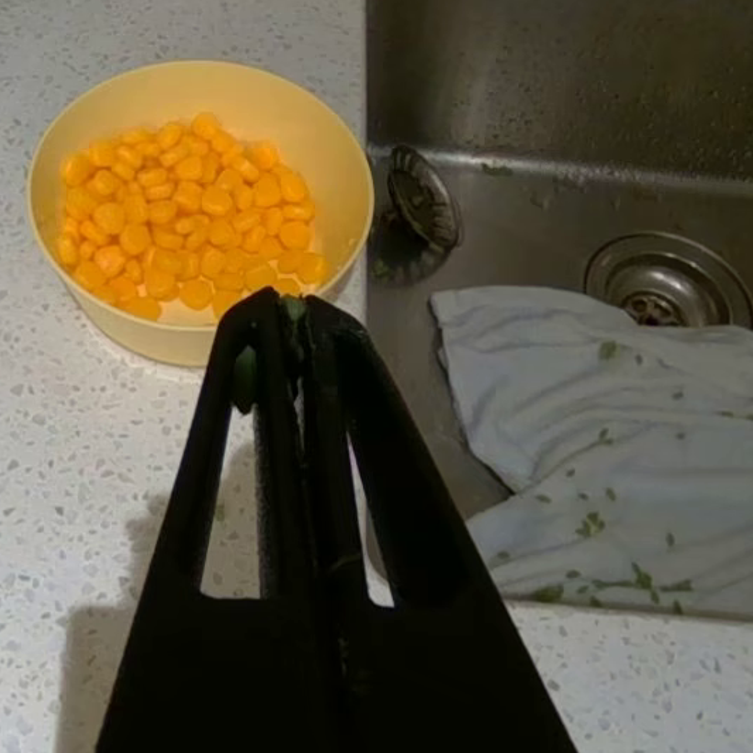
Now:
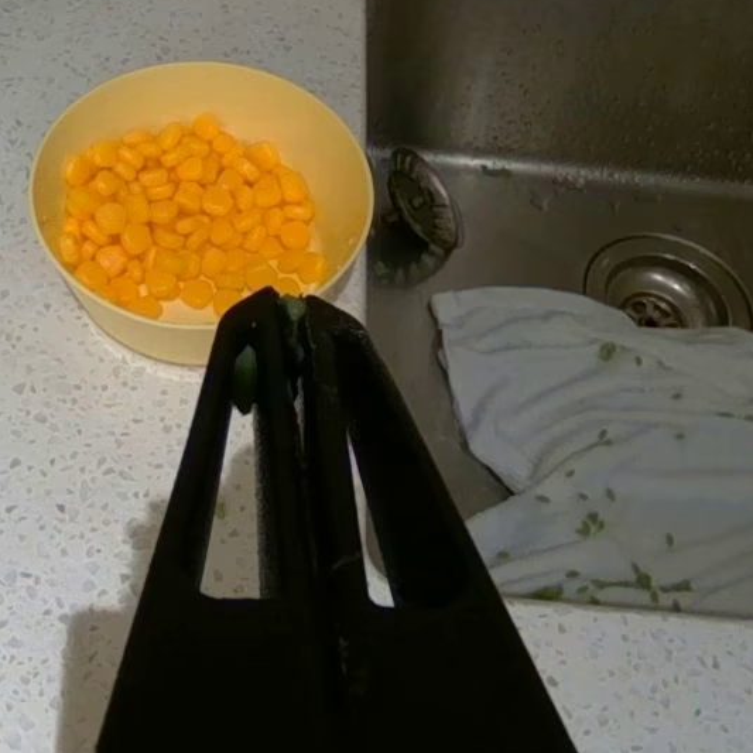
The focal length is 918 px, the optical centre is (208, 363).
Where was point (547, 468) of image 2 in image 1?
[548, 467]
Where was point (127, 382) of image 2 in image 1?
[126, 383]
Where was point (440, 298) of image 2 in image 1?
[440, 297]
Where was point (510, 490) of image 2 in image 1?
[511, 490]
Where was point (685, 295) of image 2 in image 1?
[686, 294]
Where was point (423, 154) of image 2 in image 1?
[422, 152]
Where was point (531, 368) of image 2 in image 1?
[532, 367]
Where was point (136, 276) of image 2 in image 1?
[134, 276]
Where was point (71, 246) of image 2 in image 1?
[69, 246]
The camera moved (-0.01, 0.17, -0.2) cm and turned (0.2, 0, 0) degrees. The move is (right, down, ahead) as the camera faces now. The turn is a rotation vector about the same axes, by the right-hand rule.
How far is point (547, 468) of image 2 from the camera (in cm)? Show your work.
Same point in image 1: (548, 467)
Lens distortion: small
With the camera's turn undone = (548, 467) rotated by (-0.2, 0, 0) degrees = (548, 470)
Parallax in y = 470 - 468 = 2 px, too small to triangulate
Depth by eye ≈ 53.1 cm
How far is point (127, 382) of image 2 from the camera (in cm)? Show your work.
Same point in image 1: (126, 383)
Lens distortion: small
With the camera's turn undone = (126, 383) rotated by (-0.2, 0, 0) degrees = (126, 386)
Parallax in y = 386 - 382 = 4 px, too small to triangulate
Depth by eye ≈ 36.0 cm
